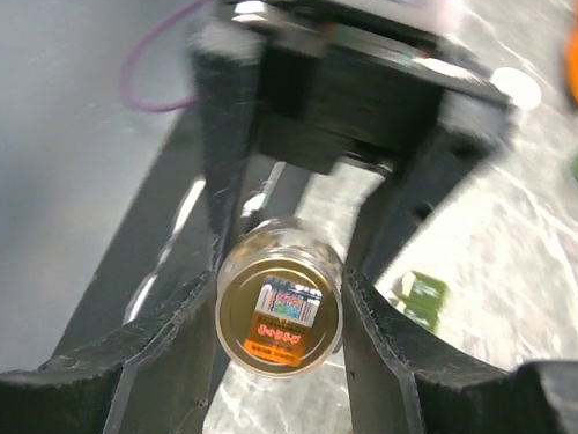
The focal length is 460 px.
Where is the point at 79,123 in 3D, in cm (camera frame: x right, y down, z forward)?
(-22.2, -9.9, 48.3)

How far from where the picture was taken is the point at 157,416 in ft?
0.27

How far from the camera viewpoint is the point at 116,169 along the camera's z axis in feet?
1.54

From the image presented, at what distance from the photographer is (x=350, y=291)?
0.405ft

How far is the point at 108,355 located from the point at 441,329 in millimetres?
408

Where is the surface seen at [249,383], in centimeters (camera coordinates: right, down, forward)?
(-3.7, 15.3, 41.7)

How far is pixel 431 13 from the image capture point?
12.7 centimetres

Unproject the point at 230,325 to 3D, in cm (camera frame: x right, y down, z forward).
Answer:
(-1.8, 3.3, 13.9)

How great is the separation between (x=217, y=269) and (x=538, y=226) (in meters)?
0.41

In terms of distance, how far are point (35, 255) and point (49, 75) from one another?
0.657 ft

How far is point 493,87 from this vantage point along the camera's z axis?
13.5cm

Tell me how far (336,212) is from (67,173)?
27.8cm

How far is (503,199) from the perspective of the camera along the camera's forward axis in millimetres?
477

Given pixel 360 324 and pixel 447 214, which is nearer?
pixel 360 324

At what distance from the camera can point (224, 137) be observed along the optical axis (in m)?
0.15

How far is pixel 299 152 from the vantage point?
20.6 cm

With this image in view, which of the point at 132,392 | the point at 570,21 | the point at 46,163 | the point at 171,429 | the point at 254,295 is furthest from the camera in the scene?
the point at 570,21

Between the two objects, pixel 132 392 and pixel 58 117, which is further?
pixel 58 117

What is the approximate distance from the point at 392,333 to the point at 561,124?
0.52m

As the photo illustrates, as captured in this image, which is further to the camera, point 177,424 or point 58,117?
point 58,117

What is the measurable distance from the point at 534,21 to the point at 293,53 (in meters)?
0.53

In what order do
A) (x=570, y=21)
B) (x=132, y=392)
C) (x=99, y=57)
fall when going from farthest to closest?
1. (x=570, y=21)
2. (x=99, y=57)
3. (x=132, y=392)

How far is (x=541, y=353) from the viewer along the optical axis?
43.2cm
